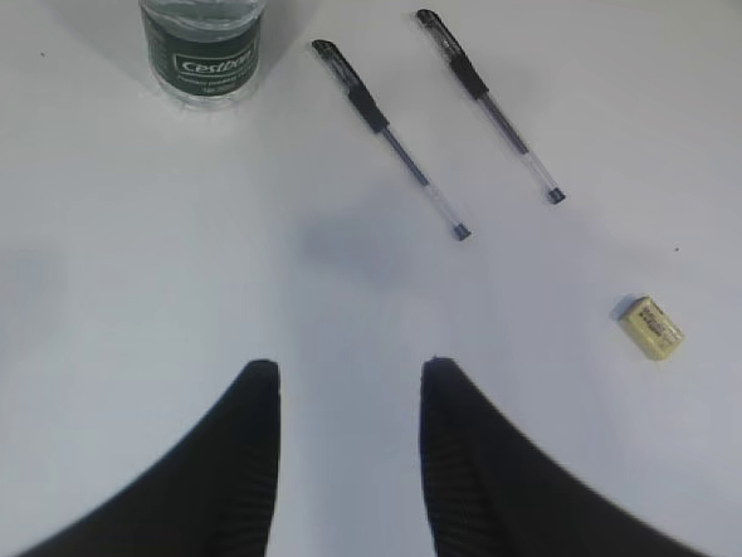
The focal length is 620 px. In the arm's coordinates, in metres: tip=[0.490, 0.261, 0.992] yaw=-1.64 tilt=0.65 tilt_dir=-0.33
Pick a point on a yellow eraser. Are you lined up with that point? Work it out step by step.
Yellow eraser: pixel (654, 327)
Where the gripper would land if lowered vertically: (264, 401)
Offset right in the picture ≈ 0.226 m
Offset up in the picture ≈ 0.046 m
Picture right, in the arm's axes = (cos(yaw), sin(yaw)) = (cos(-1.64), sin(-1.64)) = (-0.069, -0.998)
Picture up, in the arm's axes = (-sin(yaw), cos(yaw)) = (0.998, -0.069)
Move = offset right × picture right + offset up × picture up = 0.226 × (-0.069, -0.998) + 0.046 × (0.998, -0.069) = (0.030, -0.229) m
Goal = tip + move = (0.490, 0.261) + (0.030, -0.229) = (0.520, 0.032) m
Distance to move = √(0.030² + (-0.229)²) = 0.231 m
Lined up (within 0.02 m)? 0.231 ≥ 0.02, so no
